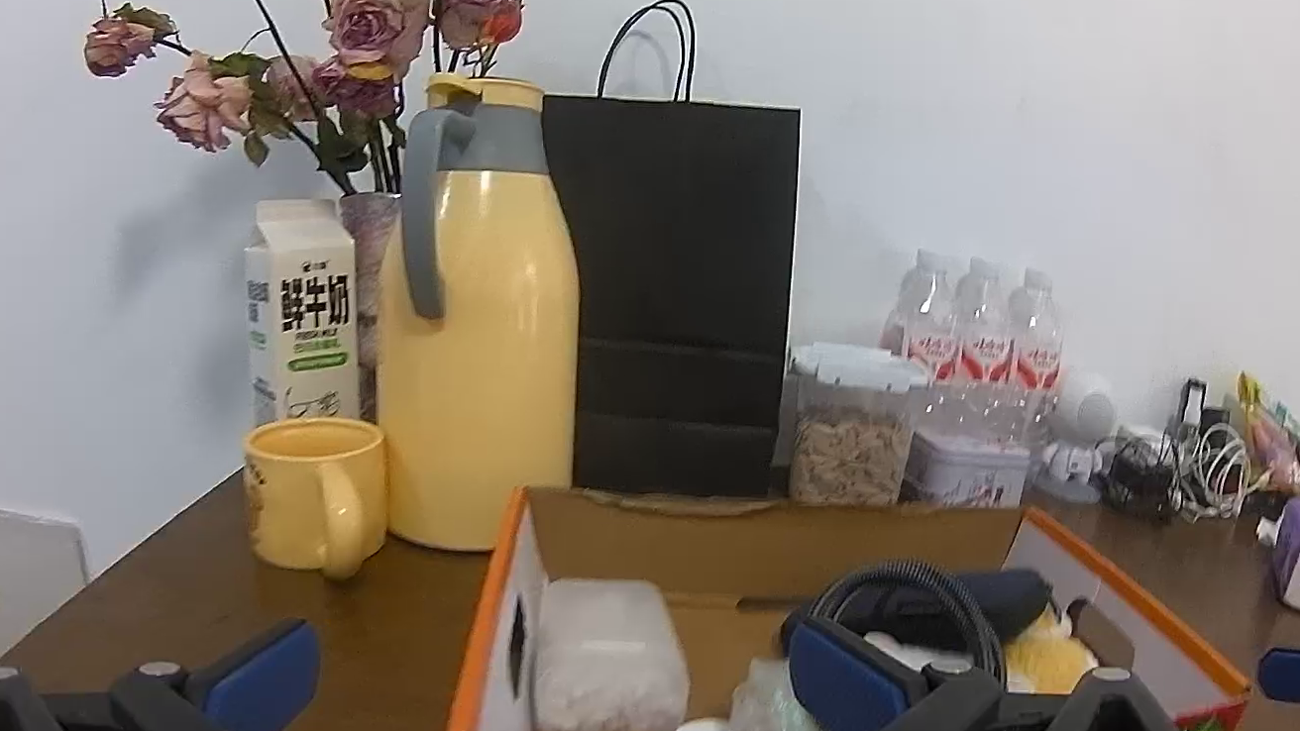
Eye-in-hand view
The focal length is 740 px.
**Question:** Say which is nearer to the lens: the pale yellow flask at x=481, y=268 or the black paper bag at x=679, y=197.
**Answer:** The pale yellow flask

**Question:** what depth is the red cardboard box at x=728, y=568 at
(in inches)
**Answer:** 16.8 in

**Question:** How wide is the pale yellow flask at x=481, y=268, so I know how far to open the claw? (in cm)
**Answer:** 13.1 cm

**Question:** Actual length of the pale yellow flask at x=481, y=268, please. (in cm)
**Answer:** 31.0 cm

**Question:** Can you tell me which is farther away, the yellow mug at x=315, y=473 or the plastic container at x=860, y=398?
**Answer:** The plastic container

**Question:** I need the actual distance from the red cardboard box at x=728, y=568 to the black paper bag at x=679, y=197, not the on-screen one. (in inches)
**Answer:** 11.9 in

